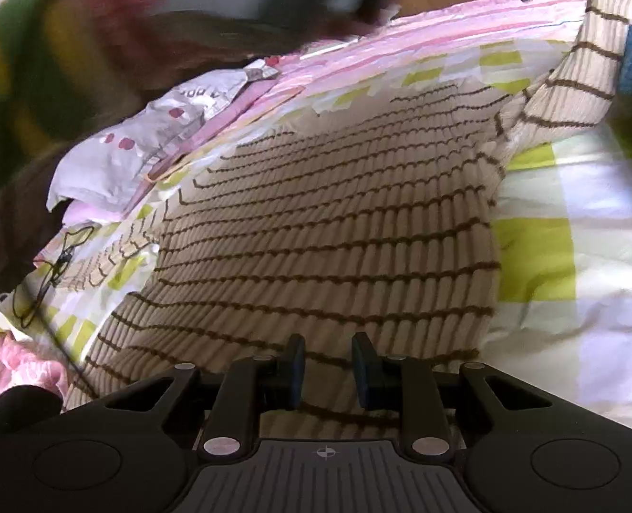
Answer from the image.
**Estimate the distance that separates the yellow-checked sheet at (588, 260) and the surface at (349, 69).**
27.8 in

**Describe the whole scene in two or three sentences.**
A beige ribbed sweater with dark brown stripes is spread out on a bed covered with a checked sheet in white and yellow-green. Pink striped fabric and a pale pillow with reddish spots lie towards the back, and a thin black cord is on the left. The black jaws of a gripper reach in from the bottom edge.

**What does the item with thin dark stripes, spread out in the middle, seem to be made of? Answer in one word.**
Fabric

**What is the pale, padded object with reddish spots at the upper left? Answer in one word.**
Pillow

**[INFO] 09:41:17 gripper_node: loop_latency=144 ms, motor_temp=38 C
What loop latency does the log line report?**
The log line reports a loop latency of 144 ms.

